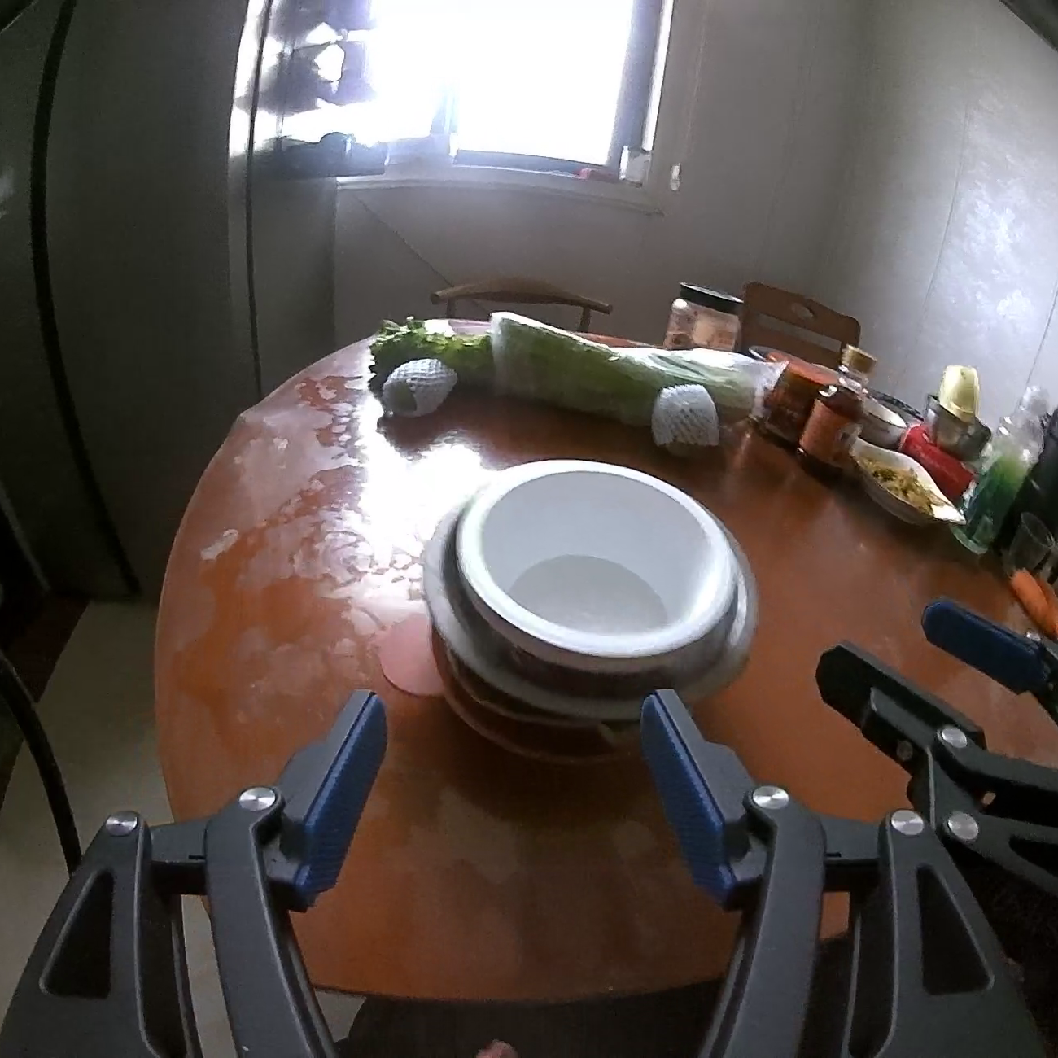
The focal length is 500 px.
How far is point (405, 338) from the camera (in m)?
0.453
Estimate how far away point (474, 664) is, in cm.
17.5
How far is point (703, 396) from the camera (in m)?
0.418
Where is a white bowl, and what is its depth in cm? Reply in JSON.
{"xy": [597, 567], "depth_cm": 24.4}
